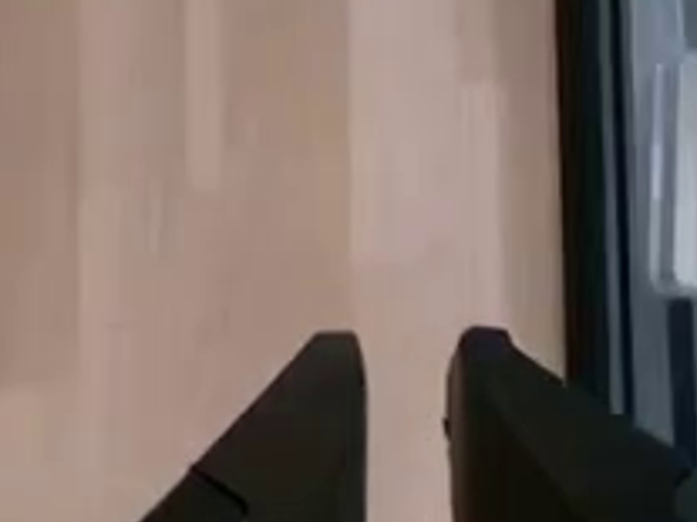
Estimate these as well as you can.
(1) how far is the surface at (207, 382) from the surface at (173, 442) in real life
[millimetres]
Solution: 20 millimetres.
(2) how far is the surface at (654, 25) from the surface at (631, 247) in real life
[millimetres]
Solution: 1228 millimetres.
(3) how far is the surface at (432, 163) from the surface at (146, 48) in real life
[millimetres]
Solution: 112 millimetres.
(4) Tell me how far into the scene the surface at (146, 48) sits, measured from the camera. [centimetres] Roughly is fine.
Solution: 31 centimetres.
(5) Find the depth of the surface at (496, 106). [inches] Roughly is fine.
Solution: 15 inches.
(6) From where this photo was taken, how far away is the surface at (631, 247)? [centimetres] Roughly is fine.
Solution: 42 centimetres.
